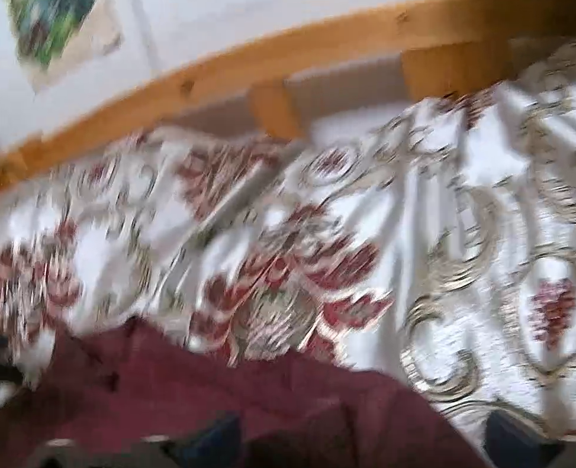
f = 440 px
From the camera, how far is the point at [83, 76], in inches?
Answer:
27.1 inches from the camera.
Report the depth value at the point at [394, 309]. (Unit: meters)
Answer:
Around 0.266 meters.
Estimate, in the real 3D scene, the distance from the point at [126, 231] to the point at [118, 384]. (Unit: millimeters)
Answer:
Close to 254 millimeters.
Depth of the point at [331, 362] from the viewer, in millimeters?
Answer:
Around 262 millimeters.
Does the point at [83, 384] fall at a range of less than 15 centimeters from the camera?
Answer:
no
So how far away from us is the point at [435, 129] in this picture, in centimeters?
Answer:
Close to 36.4 centimeters.
